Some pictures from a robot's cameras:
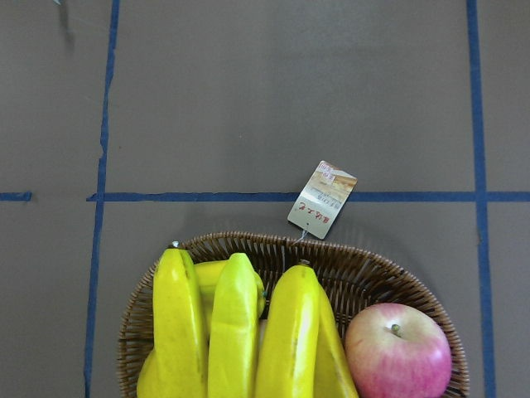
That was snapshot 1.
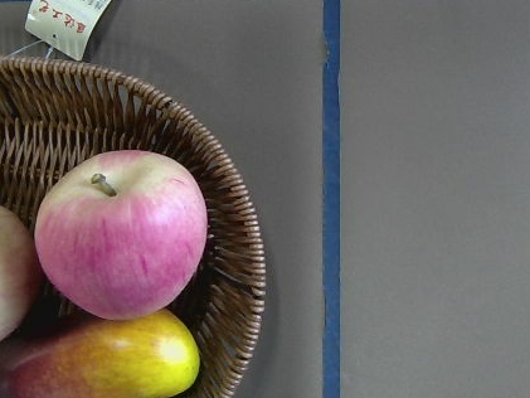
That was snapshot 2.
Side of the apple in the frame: left.
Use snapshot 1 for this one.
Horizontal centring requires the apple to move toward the left.
